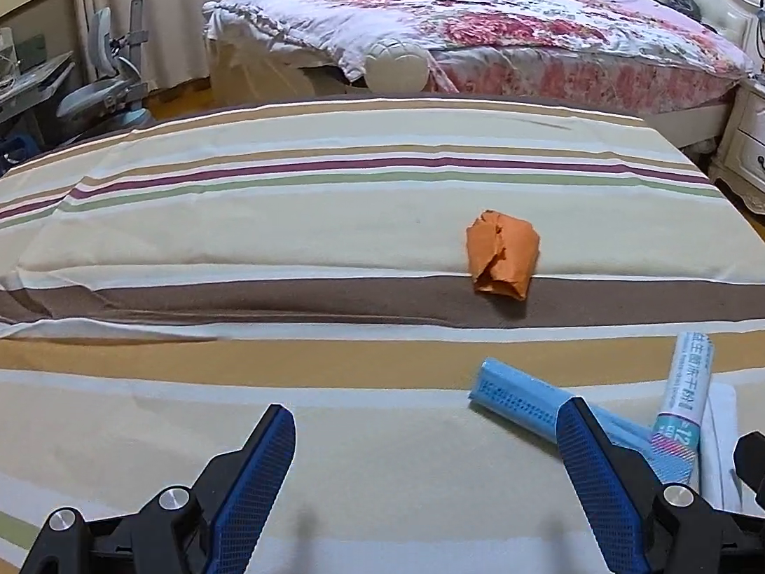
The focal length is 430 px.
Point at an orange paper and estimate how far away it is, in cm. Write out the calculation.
Pixel: (502, 245)
Opposite edges: (466, 247), (536, 261)
Apparent size = √((536 − 466)² + (261 − 247)²) = 71 px
Physical size ≈ 3.4 cm
Depth = focal length × physical size / apparent size = 430 × 3.4 / 71 = 20.6 cm
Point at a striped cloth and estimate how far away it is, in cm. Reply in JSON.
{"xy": [101, 331], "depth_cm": 16.7}
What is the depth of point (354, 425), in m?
0.147
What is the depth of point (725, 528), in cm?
6.3
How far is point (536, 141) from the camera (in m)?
0.311
